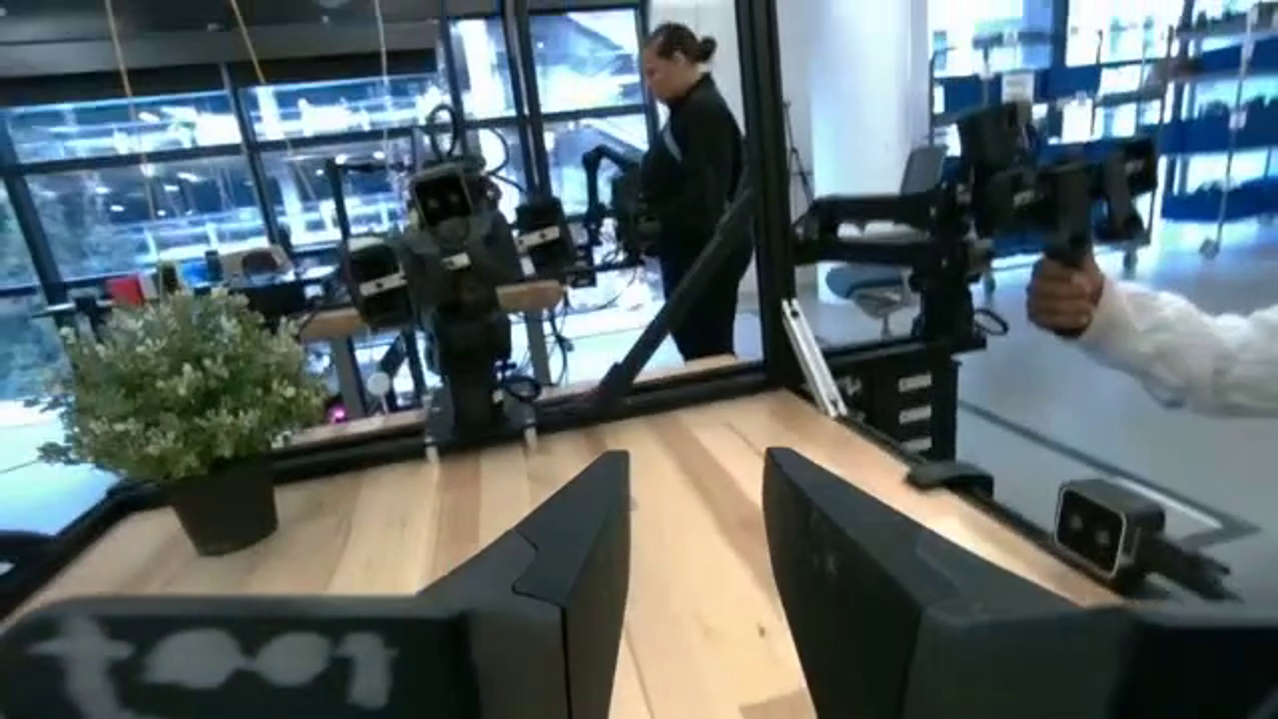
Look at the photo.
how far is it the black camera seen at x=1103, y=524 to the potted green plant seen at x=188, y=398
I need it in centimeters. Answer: 61 cm
